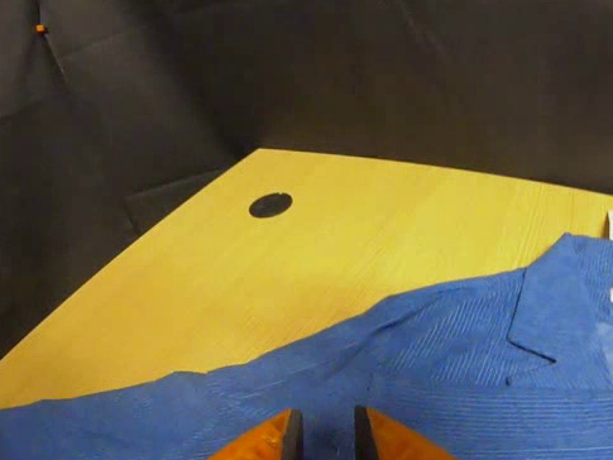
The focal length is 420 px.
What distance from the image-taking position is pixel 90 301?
417 millimetres

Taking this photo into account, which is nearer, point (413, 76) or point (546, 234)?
point (546, 234)

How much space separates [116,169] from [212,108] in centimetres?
23.8

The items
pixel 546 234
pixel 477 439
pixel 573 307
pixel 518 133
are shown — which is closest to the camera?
pixel 477 439

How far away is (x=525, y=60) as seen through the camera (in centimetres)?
33.9

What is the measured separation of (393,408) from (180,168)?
0.62m

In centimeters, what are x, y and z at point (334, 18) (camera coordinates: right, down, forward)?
(3.0, -28.0, 41.5)

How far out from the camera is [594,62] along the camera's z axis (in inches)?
11.55

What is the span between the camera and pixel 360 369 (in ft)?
0.87

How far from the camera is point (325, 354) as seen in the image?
28.4 cm

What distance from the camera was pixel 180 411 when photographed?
26.0cm

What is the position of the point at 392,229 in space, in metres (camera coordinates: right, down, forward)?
(0.087, -0.001, 0.406)

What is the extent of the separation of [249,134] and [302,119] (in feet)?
0.38

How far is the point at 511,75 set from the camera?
361 mm

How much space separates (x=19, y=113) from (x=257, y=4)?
0.46 m

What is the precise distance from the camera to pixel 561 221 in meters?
0.36

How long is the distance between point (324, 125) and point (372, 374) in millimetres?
401

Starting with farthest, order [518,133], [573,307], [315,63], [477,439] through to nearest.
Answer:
[315,63]
[518,133]
[573,307]
[477,439]

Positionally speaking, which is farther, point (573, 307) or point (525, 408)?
point (573, 307)

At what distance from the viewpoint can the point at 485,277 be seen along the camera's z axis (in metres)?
0.31

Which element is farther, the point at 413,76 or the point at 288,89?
the point at 288,89

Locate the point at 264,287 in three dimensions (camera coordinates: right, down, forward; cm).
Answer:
(-3.9, 6.0, 37.3)

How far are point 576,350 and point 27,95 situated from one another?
2.766 ft
